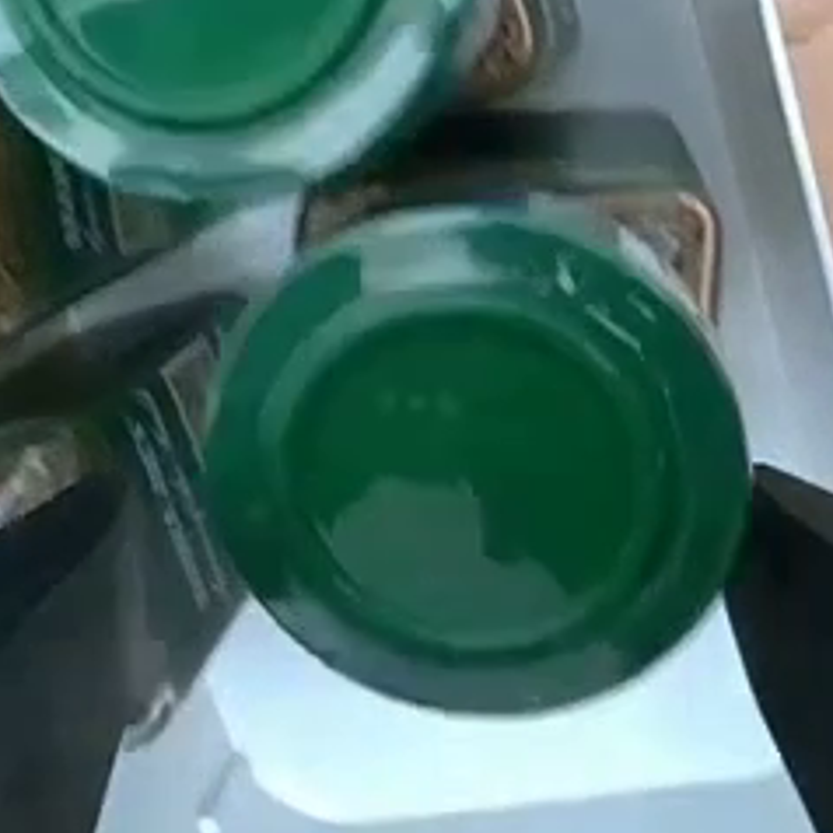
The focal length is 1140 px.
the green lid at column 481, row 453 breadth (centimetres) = 4.0
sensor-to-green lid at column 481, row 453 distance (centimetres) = 8.3
